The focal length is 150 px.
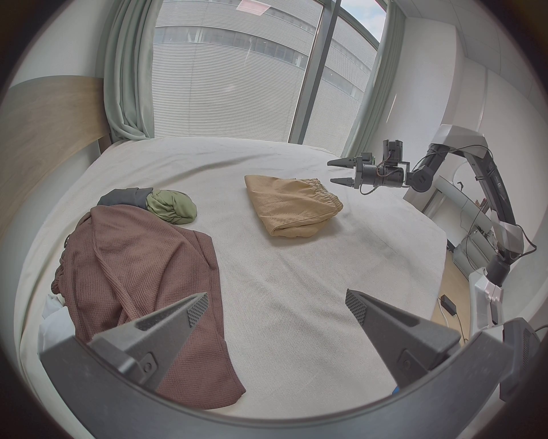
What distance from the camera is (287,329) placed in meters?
0.19

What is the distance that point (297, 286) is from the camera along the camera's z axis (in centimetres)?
25.3

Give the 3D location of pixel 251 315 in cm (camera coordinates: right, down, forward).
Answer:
(-3.5, 14.5, 19.9)

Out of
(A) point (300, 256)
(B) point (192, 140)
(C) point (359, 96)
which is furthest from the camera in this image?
(C) point (359, 96)

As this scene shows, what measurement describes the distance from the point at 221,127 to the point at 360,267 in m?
1.34

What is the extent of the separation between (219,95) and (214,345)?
4.639 feet

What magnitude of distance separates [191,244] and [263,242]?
145mm

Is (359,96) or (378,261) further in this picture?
(359,96)

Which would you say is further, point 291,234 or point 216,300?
point 291,234

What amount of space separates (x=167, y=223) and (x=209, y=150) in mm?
589

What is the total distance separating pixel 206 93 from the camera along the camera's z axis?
2.802 ft

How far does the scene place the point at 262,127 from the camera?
4.090 feet

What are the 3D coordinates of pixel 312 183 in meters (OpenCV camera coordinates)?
(0.128, -0.120, 0.472)

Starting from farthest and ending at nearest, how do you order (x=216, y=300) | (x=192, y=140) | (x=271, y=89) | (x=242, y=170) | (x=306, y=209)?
(x=271, y=89)
(x=192, y=140)
(x=242, y=170)
(x=306, y=209)
(x=216, y=300)

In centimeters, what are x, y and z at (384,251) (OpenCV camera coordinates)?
(33.2, 9.5, 37.6)

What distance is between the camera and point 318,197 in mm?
423

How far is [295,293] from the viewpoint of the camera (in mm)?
240

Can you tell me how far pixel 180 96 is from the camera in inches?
30.60

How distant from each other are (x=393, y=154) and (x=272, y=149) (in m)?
0.80

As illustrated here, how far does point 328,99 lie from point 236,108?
0.94 meters

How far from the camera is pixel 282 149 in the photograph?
40.27 inches

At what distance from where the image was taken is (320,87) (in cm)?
109.9
